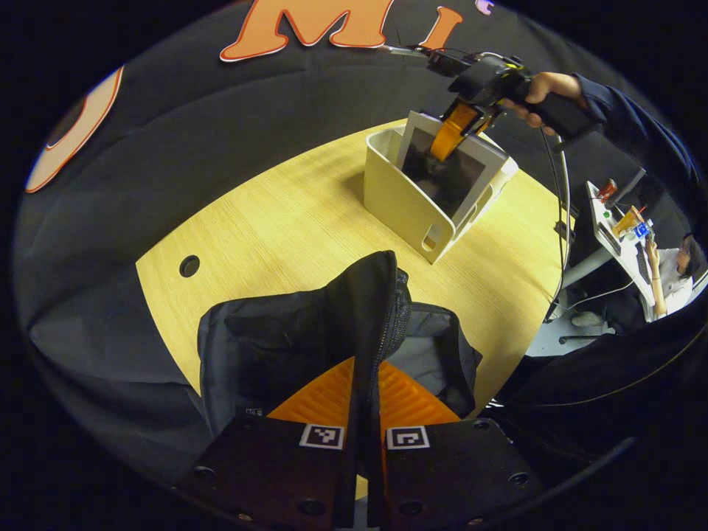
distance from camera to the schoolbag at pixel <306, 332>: 33.7 cm
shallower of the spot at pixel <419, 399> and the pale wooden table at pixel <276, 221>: the spot at pixel <419, 399>
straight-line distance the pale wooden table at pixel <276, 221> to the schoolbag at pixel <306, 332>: 30.1 cm
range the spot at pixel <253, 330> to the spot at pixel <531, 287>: 59.7 cm
